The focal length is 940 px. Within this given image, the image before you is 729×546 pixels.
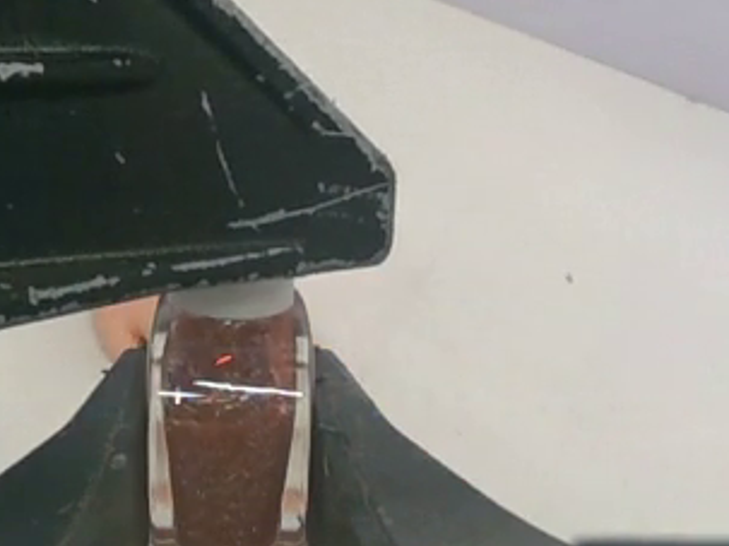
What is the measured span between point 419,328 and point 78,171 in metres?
0.48

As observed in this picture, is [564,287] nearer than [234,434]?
No

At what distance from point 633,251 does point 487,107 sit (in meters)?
0.15

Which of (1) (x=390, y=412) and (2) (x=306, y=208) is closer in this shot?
(2) (x=306, y=208)

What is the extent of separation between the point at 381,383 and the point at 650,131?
294 millimetres

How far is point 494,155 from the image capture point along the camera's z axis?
0.66m

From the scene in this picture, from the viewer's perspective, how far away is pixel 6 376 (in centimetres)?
51.3

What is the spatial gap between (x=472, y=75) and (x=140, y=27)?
0.64 metres

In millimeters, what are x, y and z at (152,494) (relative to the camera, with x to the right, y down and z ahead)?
(-26, 27, 114)

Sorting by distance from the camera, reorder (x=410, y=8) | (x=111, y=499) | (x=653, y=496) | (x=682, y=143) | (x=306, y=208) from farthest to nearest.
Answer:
1. (x=410, y=8)
2. (x=682, y=143)
3. (x=653, y=496)
4. (x=306, y=208)
5. (x=111, y=499)

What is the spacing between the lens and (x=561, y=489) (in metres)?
0.52

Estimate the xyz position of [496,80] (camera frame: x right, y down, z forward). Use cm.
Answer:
(9.6, -14.2, 70.8)

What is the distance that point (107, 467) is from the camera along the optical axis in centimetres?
9.4

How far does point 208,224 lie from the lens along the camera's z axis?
103 mm

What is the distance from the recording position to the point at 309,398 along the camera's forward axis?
4.57 inches

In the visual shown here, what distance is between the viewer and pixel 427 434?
1.735 ft

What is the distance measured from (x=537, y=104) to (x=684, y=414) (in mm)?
251

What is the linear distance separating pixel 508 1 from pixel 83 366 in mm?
428

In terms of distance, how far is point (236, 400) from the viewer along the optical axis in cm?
11.3

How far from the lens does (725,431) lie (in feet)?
1.82

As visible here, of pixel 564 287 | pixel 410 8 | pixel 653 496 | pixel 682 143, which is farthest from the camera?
pixel 410 8

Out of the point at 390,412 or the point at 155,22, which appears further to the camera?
the point at 390,412

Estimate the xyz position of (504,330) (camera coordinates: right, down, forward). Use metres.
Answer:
(0.081, 0.034, 0.576)
